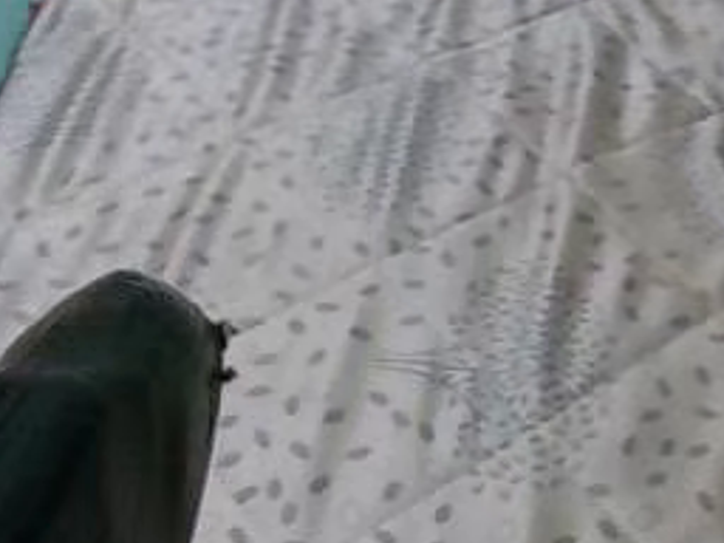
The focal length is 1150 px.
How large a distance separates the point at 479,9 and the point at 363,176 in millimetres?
129

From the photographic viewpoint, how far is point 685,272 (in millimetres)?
451

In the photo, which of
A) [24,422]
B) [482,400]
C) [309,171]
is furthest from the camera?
[309,171]

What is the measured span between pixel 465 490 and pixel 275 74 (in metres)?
0.22

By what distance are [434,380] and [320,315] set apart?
5.0 cm

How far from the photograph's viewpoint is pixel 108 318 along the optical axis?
0.09m

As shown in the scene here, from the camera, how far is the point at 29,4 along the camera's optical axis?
55.2 centimetres

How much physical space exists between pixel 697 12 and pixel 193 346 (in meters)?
0.52

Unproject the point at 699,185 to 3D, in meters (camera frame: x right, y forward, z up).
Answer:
(0.145, 0.484, 0.037)

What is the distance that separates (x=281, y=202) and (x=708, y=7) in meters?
0.25

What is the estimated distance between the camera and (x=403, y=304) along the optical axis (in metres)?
0.44

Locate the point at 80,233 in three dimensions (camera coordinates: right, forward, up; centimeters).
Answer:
(-10.6, 46.1, 1.4)

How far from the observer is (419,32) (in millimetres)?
547

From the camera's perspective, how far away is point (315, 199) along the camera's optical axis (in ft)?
1.55

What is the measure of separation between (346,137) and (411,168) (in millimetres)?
33

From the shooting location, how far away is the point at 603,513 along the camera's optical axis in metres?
0.38

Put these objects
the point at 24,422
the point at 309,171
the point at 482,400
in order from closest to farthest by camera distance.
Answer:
the point at 24,422, the point at 482,400, the point at 309,171

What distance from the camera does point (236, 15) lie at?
1.807 feet

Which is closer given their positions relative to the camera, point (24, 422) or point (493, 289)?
point (24, 422)

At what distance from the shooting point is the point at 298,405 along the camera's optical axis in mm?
408

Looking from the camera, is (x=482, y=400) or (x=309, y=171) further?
(x=309, y=171)

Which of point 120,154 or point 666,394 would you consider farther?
point 120,154

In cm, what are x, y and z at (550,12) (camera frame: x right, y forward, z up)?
(9.2, 56.1, 12.6)
